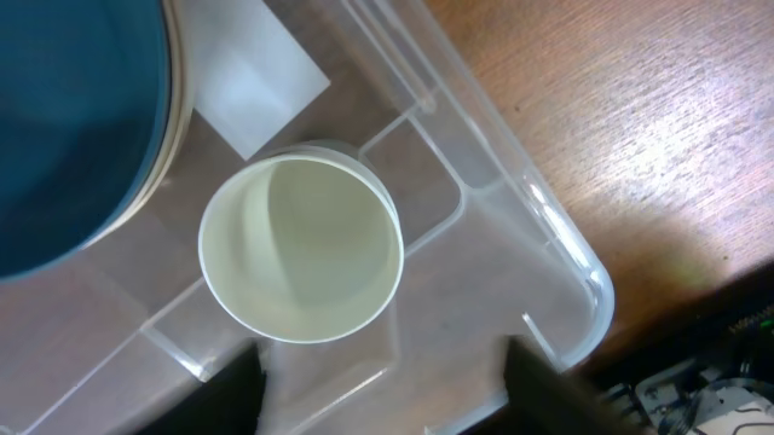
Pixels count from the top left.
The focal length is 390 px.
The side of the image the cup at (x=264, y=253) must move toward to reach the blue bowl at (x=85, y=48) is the left.
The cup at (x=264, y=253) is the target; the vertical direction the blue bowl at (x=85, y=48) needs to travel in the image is down.
